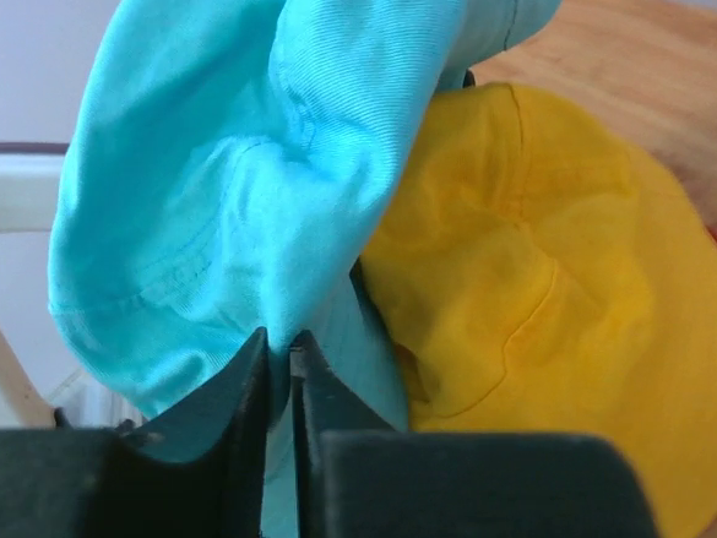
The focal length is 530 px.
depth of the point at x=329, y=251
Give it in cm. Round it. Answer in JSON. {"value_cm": 13}
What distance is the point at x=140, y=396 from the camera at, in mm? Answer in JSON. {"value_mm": 150}
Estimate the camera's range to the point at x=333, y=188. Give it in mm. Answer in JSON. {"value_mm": 131}
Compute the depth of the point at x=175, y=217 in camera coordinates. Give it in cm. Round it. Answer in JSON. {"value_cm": 15}
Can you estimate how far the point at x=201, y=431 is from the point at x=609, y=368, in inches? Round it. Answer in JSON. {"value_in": 6}
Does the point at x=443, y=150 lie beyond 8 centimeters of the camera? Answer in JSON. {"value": true}
